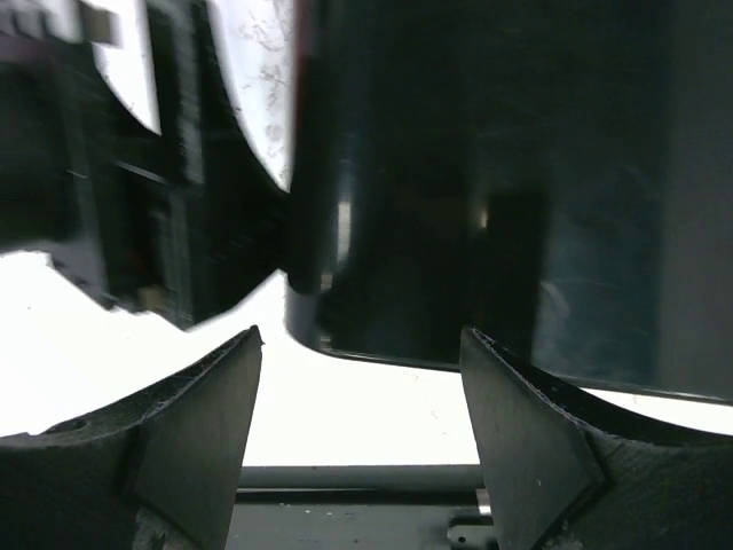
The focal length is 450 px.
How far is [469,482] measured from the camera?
0.38 meters

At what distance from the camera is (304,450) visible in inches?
15.43

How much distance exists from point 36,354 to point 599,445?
48.8 cm

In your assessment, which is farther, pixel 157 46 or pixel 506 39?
pixel 506 39

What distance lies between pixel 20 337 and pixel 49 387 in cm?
5.4

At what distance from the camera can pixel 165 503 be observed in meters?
0.08

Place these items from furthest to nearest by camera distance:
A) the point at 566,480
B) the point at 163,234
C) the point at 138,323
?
the point at 138,323 > the point at 163,234 > the point at 566,480

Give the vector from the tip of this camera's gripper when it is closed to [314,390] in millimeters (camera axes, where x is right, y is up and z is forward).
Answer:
(-40, -75, 227)

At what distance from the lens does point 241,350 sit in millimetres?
126

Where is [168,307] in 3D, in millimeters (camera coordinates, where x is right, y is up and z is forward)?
(-66, -11, 150)

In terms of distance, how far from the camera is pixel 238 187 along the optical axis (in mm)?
149

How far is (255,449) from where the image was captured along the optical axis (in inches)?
15.72

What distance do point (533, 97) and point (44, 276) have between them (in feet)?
1.38

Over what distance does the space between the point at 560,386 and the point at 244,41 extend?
32.0 centimetres

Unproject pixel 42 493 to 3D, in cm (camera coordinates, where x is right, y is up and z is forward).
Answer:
(-3.7, -2.5, 5.1)

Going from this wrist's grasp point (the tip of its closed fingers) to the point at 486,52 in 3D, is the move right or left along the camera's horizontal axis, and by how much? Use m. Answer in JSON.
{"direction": "right", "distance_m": 0.042}

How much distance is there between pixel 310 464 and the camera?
395 millimetres

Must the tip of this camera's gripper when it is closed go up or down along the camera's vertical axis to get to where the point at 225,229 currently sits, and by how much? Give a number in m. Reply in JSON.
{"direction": "up", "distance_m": 0.036}

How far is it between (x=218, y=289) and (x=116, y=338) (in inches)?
11.90

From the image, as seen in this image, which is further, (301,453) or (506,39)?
(301,453)

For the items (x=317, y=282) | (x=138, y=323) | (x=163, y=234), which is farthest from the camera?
(x=138, y=323)

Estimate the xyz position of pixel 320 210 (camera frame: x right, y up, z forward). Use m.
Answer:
(-0.017, 0.025, 0.171)

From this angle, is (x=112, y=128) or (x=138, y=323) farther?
(x=138, y=323)

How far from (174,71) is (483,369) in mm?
117

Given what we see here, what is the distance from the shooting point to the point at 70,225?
13.3 cm

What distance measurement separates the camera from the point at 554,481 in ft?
0.25

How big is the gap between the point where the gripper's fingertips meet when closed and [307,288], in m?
0.04
